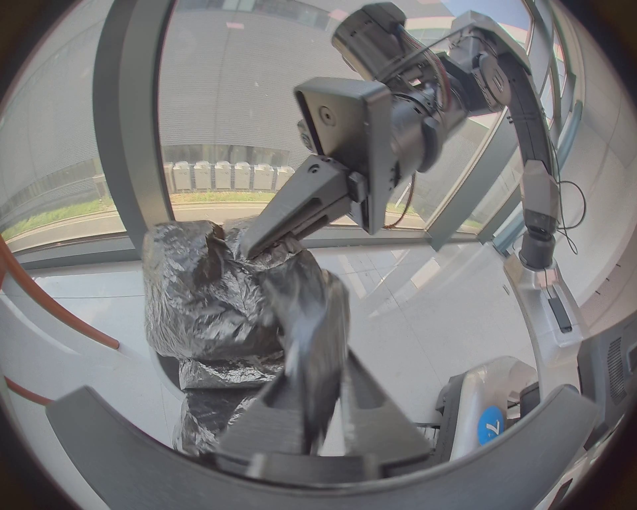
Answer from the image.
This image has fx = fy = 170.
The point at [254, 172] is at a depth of 47 cm.
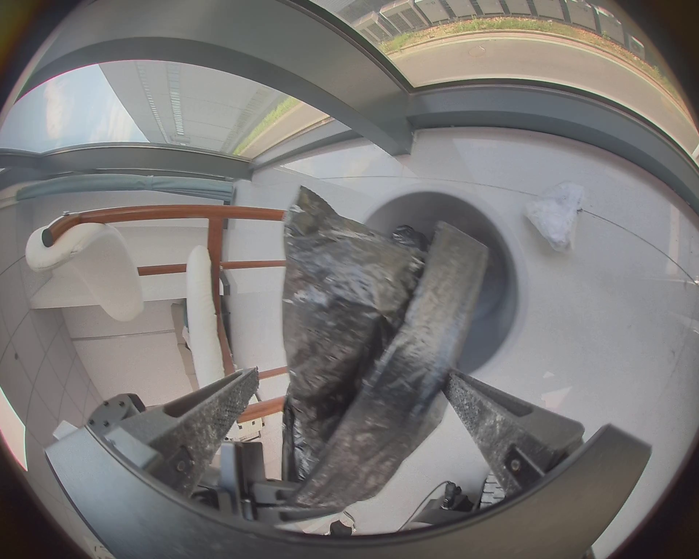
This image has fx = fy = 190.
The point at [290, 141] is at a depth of 74 cm.
